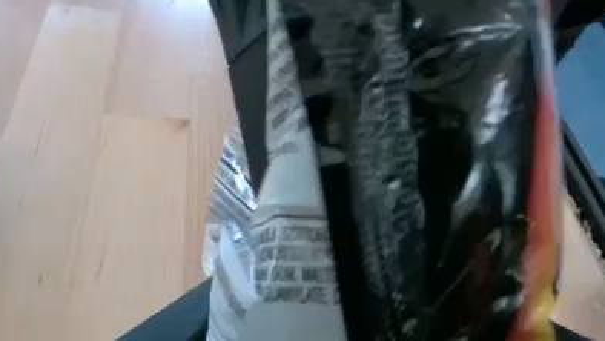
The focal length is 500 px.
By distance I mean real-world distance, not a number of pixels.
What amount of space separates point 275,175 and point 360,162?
11 mm

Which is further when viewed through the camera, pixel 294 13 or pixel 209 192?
pixel 209 192

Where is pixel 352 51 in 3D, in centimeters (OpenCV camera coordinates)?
(0.6, -1.4, 6.1)

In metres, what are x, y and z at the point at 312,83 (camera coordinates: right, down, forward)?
(0.001, -0.010, 0.061)

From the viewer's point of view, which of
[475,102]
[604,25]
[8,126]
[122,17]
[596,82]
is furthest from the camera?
[604,25]

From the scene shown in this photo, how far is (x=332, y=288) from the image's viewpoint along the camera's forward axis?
0.203 feet

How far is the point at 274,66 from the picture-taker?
0.211ft

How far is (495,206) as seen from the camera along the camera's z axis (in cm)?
6.1

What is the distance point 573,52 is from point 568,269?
2.307m

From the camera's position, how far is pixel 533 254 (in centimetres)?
6.2

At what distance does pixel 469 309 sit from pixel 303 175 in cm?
2.6

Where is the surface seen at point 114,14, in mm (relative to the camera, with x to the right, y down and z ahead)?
(-127, -104, 337)

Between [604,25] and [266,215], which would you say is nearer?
[266,215]

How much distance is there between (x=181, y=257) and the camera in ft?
0.747

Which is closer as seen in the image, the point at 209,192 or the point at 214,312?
the point at 214,312

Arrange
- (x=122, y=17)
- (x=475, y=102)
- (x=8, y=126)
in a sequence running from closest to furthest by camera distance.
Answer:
(x=475, y=102) → (x=8, y=126) → (x=122, y=17)

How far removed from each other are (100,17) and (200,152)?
0.134m

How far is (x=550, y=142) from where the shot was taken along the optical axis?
0.063 meters

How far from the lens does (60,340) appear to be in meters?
0.191

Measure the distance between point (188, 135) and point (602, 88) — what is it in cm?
226.3

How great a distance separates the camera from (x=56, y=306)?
0.199 metres

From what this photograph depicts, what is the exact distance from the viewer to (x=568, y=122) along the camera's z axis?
6.211 feet
